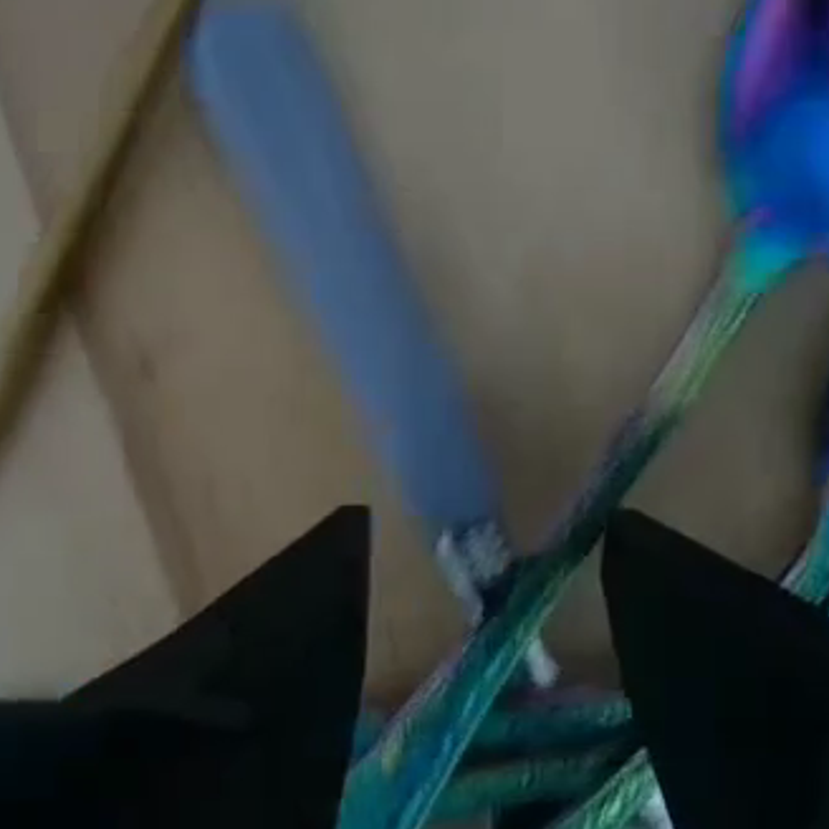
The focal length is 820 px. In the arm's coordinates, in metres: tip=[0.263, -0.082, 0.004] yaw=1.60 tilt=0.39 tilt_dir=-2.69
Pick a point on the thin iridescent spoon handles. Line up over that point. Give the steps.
Thin iridescent spoon handles: pixel (473, 665)
Spot straight below the gripper: (509, 540)
Offset right in the image ≈ -0.005 m
Offset up in the image ≈ -0.019 m
Image right, in the arm's axes = (cos(yaw), sin(yaw)) = (cos(1.60), sin(1.60)) = (-0.029, 1.000)
Image up, in the arm's axes = (-sin(yaw), cos(yaw)) = (-1.000, -0.029)
Move = offset right · image right + offset up · image up = -0.005 · (-0.029, 1.000) + (-0.019) · (-1.000, -0.029) = (0.019, -0.004) m
Goal = tip + move = (0.263, -0.082) + (0.019, -0.004) = (0.282, -0.086) m
Length of the move = √(0.019² + (-0.004)²) = 0.019 m
Lined up before the move (within 0.02 m)? 0.019 < 0.02, so yes
